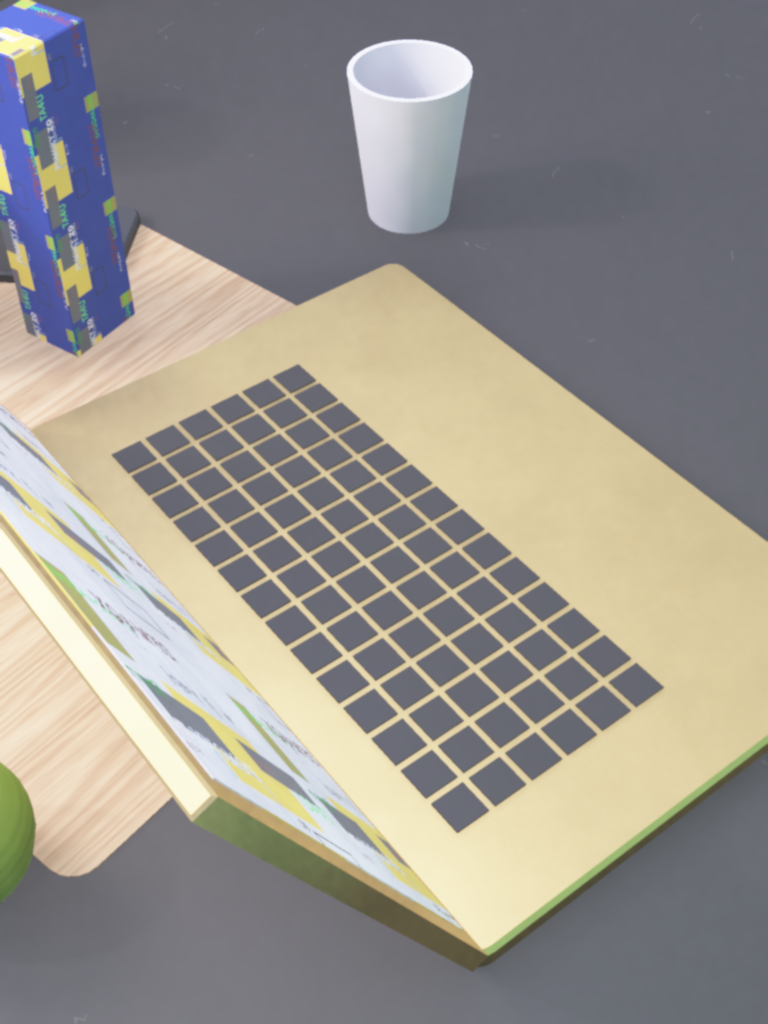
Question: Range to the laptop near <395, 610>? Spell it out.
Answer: Twenty-three inches

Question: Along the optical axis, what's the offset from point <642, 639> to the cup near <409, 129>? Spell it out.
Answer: Seven inches

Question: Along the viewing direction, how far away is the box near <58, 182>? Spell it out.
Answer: Twenty-six inches

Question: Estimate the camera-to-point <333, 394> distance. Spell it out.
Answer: Twenty-seven inches

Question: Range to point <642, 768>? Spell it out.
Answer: Twenty-one inches

